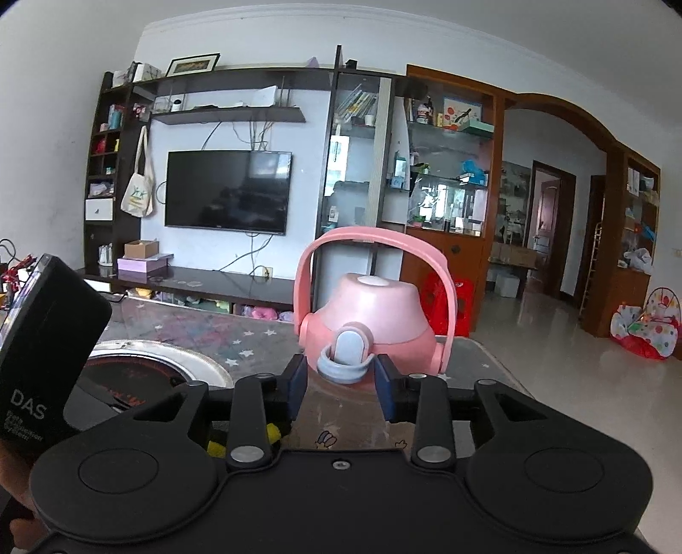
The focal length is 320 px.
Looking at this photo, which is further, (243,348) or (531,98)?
(531,98)

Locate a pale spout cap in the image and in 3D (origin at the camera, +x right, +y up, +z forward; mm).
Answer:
[348,353], at (3, -38, 171)

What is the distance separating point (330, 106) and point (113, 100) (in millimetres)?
1913

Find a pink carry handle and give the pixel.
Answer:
(375, 238)

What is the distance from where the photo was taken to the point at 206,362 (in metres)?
0.437

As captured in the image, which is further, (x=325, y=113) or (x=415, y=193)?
(x=415, y=193)

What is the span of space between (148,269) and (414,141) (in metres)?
2.292

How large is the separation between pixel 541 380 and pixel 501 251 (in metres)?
2.455

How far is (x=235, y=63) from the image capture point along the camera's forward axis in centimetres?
201.6

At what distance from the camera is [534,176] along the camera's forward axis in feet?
12.691

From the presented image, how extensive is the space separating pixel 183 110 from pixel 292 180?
101.0 centimetres

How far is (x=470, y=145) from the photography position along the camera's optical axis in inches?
95.00

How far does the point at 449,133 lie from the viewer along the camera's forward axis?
93.17 inches

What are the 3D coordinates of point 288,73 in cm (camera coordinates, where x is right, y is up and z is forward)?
(-36.4, 142.9, 182.7)

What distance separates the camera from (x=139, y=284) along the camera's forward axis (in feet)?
6.388

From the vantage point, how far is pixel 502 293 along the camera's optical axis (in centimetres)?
395.6

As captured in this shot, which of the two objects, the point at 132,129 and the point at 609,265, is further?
the point at 609,265

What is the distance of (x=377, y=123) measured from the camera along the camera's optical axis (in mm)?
1849

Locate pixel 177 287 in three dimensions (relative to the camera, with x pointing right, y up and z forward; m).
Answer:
(-1.109, -0.027, 1.965)
